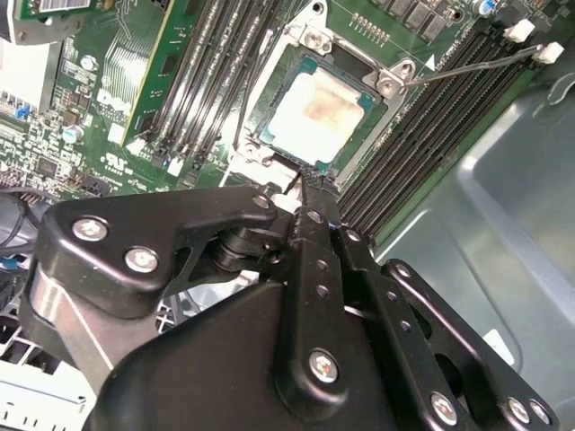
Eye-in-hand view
<question>how far away is the thin silvery-grey metal cpu cover at (395, 81) from the spot at (314, 226)
Use a full sentence.</question>
<answer>The segment joining the spot at (314, 226) and the thin silvery-grey metal cpu cover at (395, 81) has a length of 11.3 cm.</answer>
<question>how far away is the thin metal lever rod at (476, 65) from the spot at (198, 129)
Use a full sentence.</question>
<answer>The segment joining the spot at (198, 129) and the thin metal lever rod at (476, 65) has a length of 15.4 cm.</answer>
<question>how far away is the spot at (468, 264) from the spot at (275, 322)
Use a full sentence.</question>
<answer>The segment joining the spot at (275, 322) and the spot at (468, 264) has a length of 14.1 cm.</answer>
<question>how far away is the spot at (561, 214) from the spot at (385, 220)
Use a full sentence.</question>
<answer>The segment joining the spot at (385, 220) and the spot at (561, 214) has a length of 10.3 cm.</answer>
<question>At what distance from the camera does the thin silvery-grey metal cpu cover at (395, 81) appear? Use a full sentence.</question>
<answer>From the lens, the thin silvery-grey metal cpu cover at (395, 81) is about 18.8 cm away.</answer>
<question>Relative to the camera, is the spot at (314, 226) nearer than the thin metal lever rod at (476, 65)? Yes or no?</question>
<answer>Yes.</answer>
<question>Which is nearer in depth, the spot at (208, 338) or the spot at (385, 220)? Use a full sentence.</question>
<answer>The nearer to the camera, of the spot at (208, 338) and the spot at (385, 220), is the spot at (208, 338).</answer>
<question>Could you estimate how far the spot at (275, 322) is from the camera? Use a full sentence.</question>
<answer>The camera's distance to the spot at (275, 322) comes out to 7.5 cm.</answer>
